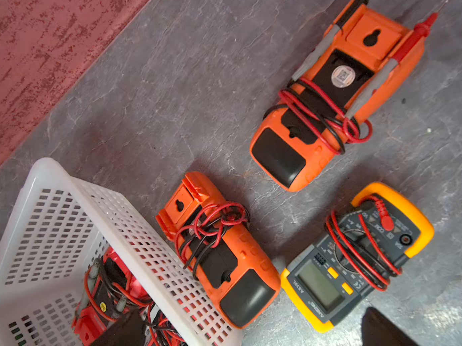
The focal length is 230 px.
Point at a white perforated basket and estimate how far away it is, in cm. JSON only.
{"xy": [71, 217], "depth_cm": 34.2}
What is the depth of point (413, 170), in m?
0.223
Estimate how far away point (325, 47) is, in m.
0.209
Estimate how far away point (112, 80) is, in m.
0.372
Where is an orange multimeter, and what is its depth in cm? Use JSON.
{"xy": [236, 273], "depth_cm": 23.0}
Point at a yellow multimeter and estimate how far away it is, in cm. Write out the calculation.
Position in the image: (349, 264)
Endpoints: (301, 312), (406, 199)
Size in the image = sqrt((406 - 301)^2 + (312 - 199)^2) = 154 px
Physical size: about 14.1 cm
Distance = focal length * physical size / size in the image = 230 * 14.1 / 154 = 21.1 cm
